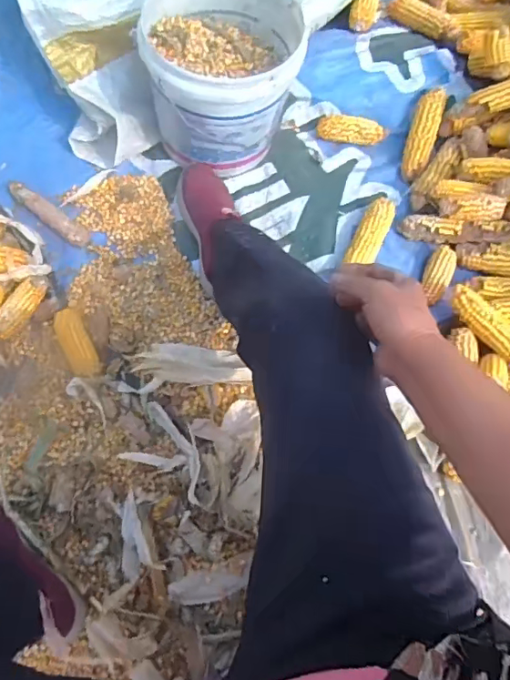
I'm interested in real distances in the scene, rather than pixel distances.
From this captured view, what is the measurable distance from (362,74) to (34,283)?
0.76 meters

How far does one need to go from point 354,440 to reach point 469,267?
0.60 metres

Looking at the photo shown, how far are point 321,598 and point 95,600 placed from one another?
420 millimetres

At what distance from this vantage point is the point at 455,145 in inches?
39.21

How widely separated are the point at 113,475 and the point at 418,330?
0.55 meters

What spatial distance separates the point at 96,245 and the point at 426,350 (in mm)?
712

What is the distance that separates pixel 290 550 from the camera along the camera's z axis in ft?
1.54

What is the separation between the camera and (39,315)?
86.1 centimetres

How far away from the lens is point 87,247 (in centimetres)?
93.7

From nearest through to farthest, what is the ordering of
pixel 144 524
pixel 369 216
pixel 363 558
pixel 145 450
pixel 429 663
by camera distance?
pixel 429 663, pixel 363 558, pixel 144 524, pixel 145 450, pixel 369 216

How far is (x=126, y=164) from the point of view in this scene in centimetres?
96.2

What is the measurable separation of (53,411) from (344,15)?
3.158 ft

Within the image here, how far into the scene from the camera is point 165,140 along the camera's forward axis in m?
0.94

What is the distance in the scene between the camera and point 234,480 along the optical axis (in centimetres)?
78.6

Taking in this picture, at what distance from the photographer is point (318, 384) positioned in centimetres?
48.7

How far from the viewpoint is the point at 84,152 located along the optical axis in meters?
0.97

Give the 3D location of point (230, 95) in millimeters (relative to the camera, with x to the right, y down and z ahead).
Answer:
(-39, -381, 773)

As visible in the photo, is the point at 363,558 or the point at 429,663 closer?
the point at 429,663

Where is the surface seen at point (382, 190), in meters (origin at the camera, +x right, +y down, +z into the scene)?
(0.237, -0.283, 0.967)

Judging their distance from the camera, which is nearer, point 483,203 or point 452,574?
point 452,574

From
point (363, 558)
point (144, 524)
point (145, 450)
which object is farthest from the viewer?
point (145, 450)

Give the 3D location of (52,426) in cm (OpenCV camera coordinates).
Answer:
(-33.1, 13.9, 81.5)

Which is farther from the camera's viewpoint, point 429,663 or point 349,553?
point 349,553
